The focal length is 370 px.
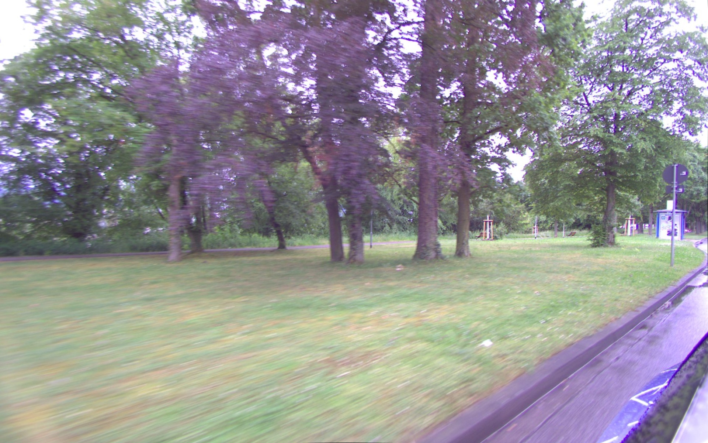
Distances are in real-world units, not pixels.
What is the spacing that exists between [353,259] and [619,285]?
698 centimetres

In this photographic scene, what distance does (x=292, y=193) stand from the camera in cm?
2092

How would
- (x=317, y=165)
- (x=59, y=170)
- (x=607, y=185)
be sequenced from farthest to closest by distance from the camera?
1. (x=59, y=170)
2. (x=607, y=185)
3. (x=317, y=165)

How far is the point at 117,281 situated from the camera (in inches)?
366

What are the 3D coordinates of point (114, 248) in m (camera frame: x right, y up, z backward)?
(-12.47, -1.58, -19.47)

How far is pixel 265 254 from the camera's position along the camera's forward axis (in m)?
18.0

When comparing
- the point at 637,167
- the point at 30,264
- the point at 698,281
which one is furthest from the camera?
the point at 637,167

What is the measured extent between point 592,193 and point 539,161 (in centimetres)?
329

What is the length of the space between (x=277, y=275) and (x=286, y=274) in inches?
9.9

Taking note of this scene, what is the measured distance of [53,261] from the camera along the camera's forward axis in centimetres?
1437

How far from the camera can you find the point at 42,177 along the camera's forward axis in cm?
2373

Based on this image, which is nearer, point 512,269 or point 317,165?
point 317,165

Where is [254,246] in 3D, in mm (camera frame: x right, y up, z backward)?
(-6165, -1862, -23961)

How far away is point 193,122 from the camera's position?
613 centimetres

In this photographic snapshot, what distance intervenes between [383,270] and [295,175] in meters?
10.3

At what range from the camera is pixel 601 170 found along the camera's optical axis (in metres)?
19.6

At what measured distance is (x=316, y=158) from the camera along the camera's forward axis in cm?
763

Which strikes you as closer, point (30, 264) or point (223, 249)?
point (30, 264)

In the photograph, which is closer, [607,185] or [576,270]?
[576,270]

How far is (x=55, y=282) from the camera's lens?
9.11m

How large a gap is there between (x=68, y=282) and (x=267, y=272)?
490 cm

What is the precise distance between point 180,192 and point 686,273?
61.7ft

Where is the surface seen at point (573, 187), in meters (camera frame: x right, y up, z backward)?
(12.31, 1.58, -20.07)
